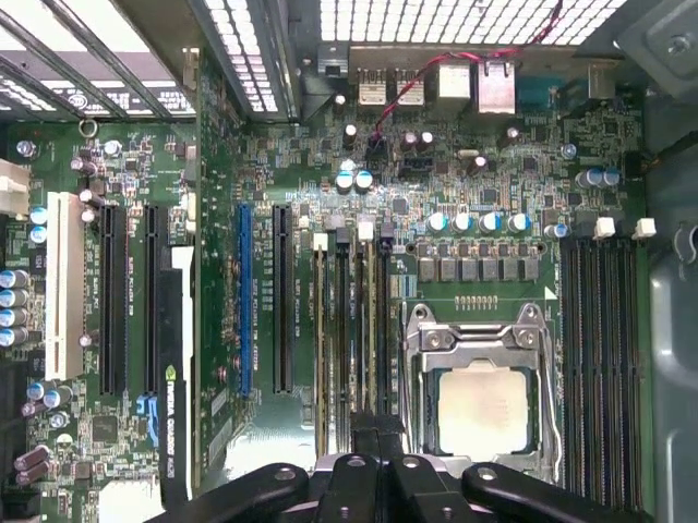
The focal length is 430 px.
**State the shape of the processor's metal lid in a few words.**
Roughly square

**Work out how far the processor socket at x=480, y=406 is from the camera's viewpoint.**
207 millimeters.

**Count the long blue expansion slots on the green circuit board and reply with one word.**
One

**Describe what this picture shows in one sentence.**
A black gripper reaches over the inside of an open computer, where green circuit boards hold a processor, memory slots, expansion slots and many small components.

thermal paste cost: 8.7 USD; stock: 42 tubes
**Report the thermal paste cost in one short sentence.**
The thermal paste costs 8.7 USD.

